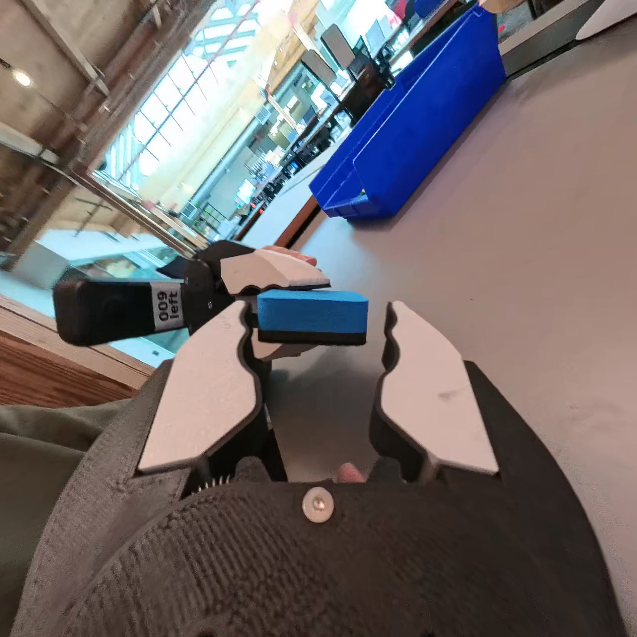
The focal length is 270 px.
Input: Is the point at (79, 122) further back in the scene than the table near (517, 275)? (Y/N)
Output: Y
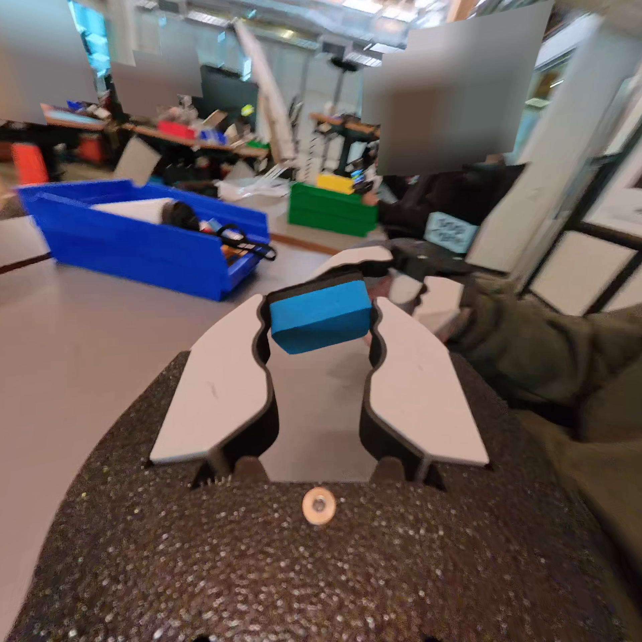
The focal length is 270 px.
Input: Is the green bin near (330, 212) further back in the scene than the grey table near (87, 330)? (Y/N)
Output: Y
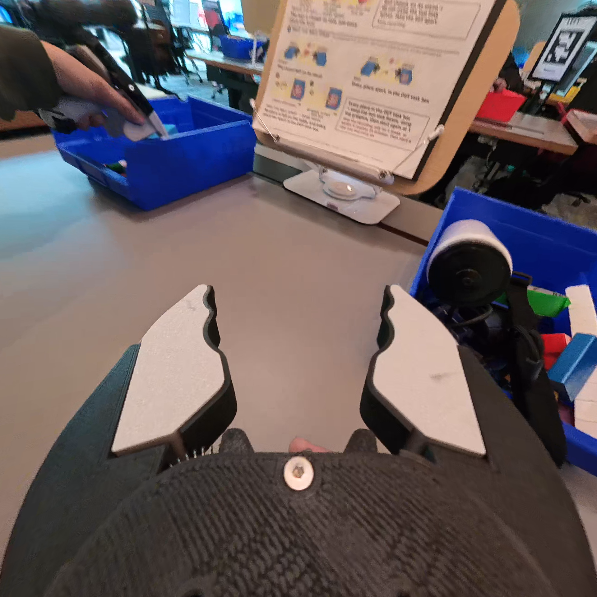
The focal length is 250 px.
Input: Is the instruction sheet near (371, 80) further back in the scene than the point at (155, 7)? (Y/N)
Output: N
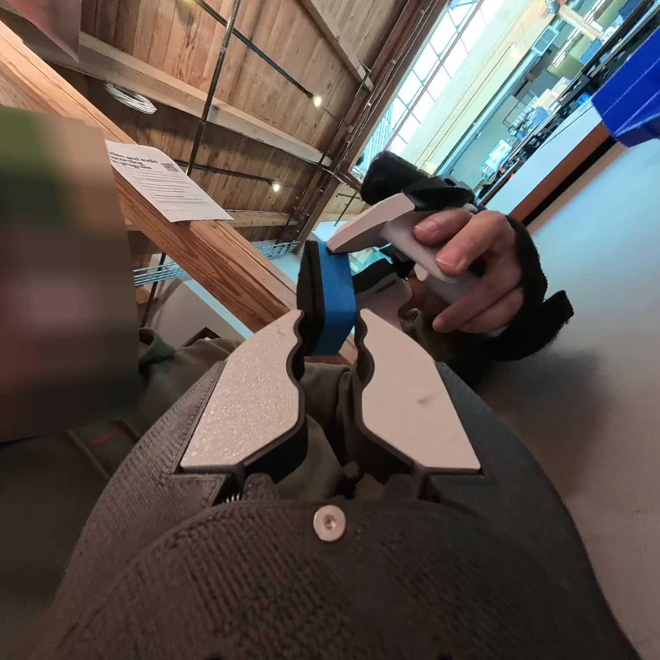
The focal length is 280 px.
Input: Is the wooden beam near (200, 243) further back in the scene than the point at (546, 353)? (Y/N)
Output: Y
